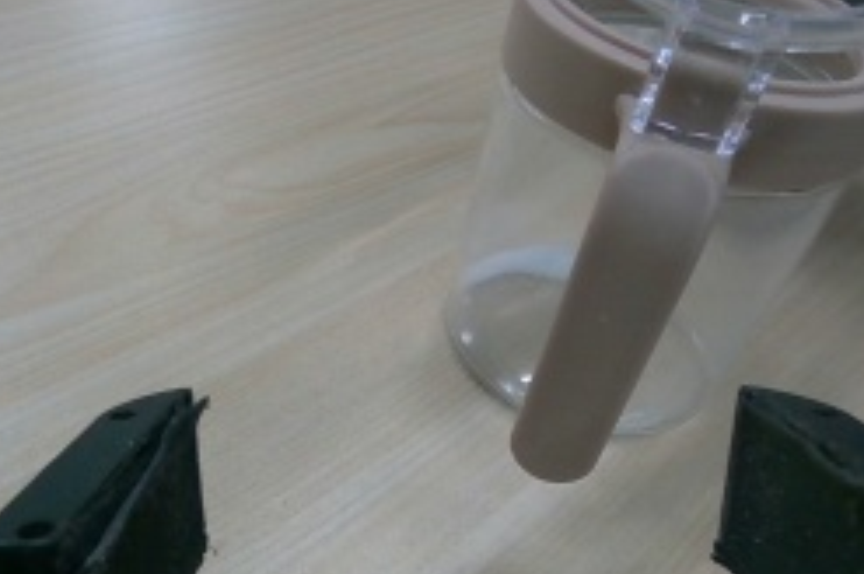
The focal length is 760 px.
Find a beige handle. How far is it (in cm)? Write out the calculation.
Position in the image: (666, 180)
Edges: (566, 294), (664, 331)
Span in the image = sqrt((664 - 566)^2 + (331 - 294)^2) = 105 px
Actual span: about 1.7 cm
Distance = focal length * actual span / span in the image = 760 * 1.7 / 105 = 12.3 cm
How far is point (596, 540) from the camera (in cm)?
17.4
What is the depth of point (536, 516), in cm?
17.7
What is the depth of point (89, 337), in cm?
19.5
